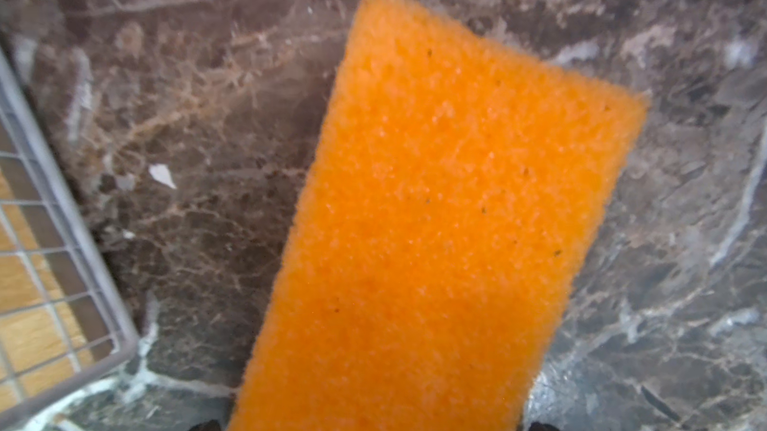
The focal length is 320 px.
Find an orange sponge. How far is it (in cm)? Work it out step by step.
Position in the image: (475, 147)
Edge pixels: (294, 223), (553, 332)
Size in pixels = √((553 − 294)² + (332 − 223)²) = 281 px
Real size ≈ 6.8 cm
Depth = focal length × real size / size in pixels = 320 × 6.8 / 281 = 7.7 cm
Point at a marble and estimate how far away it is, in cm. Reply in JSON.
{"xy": [175, 63], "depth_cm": 9.3}
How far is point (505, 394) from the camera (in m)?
0.080
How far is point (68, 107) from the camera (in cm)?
9.4
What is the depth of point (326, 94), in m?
0.093
